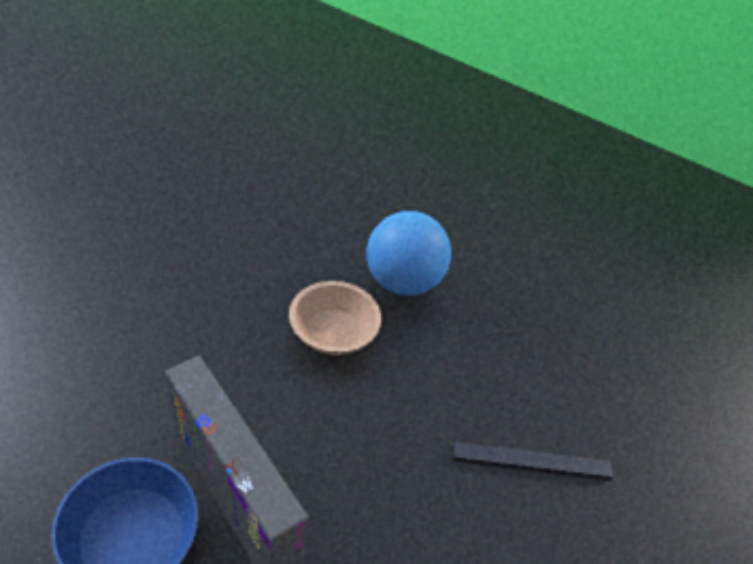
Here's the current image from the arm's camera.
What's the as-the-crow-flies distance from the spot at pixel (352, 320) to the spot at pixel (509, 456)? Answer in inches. 5.1
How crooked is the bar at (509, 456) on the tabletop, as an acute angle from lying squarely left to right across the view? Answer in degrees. 3
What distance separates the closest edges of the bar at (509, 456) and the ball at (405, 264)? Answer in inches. 4.0
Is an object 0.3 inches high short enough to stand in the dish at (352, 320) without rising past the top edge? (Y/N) Y
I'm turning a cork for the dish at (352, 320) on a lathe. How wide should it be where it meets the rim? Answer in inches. 2.0
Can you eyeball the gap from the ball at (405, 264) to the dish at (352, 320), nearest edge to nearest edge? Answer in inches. 0.5
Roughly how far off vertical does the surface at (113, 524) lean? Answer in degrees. 90
